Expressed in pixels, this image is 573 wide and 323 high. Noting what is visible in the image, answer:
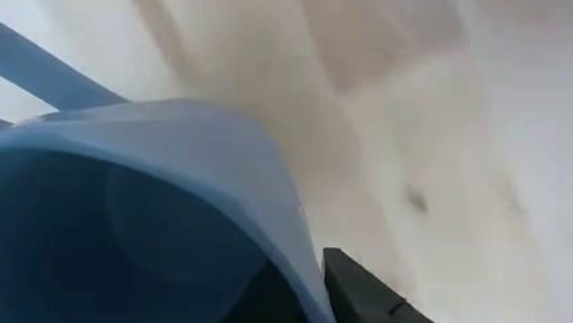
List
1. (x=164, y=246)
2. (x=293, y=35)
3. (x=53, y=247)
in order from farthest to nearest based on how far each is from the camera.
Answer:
(x=293, y=35) > (x=164, y=246) > (x=53, y=247)

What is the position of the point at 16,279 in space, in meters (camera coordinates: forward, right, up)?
(0.098, -0.064, -0.028)

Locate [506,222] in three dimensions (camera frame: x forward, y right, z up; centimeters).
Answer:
(16.9, 8.2, -2.3)

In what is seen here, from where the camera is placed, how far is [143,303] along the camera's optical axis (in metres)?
0.127

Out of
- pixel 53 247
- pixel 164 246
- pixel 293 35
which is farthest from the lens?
pixel 293 35

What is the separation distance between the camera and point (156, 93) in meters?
0.166

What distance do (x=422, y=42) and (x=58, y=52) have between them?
0.133m

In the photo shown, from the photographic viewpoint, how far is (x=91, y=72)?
166 mm

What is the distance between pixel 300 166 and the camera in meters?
0.169

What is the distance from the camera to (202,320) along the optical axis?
5.00 inches

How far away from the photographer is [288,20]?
0.156m

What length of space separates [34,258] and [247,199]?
0.066m

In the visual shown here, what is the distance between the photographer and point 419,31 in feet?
0.506

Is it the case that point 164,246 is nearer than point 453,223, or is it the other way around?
point 164,246

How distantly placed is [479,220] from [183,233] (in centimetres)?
11.0

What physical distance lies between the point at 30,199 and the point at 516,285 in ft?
0.568

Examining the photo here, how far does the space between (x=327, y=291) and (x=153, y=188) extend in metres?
0.071

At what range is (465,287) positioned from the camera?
0.580 ft

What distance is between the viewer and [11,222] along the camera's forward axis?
94mm

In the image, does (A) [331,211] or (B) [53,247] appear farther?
(A) [331,211]

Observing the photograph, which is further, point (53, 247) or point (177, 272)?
point (177, 272)

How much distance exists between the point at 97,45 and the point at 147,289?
9.4 centimetres

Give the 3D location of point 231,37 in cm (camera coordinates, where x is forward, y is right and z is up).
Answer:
(15.9, -2.0, 4.4)
